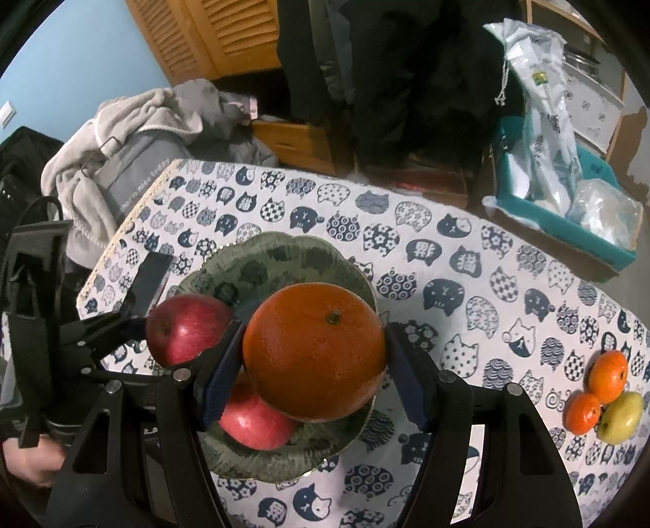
how much further is the spot at pixel column 114, row 240 than the spot at pixel column 387, row 252 from the cam
1) 13 centimeters
2) 28 centimeters
1
the depth at the spot at pixel column 453, row 394?
1) 2 centimeters
2) 6 centimeters
3) 3 centimeters
4) 4 centimeters
2
Please compare the spot at pixel column 505, row 208 and the spot at pixel column 134, row 208 and say which is nearer to the camera.
1) the spot at pixel column 505, row 208
2) the spot at pixel column 134, row 208
1
How far away from the viewer does the spot at pixel column 173, row 73 sit?
1) 70 centimeters
2) 107 centimeters
1
Compute the norm of the vector from the spot at pixel column 114, row 240 to the spot at pixel column 505, row 208.
1) 129 centimeters
2) 72 centimeters
2
Based on this photo, what's the distance between the spot at pixel column 453, row 394 and the spot at pixel column 173, row 73?
1) 233 centimeters
2) 122 centimeters
2
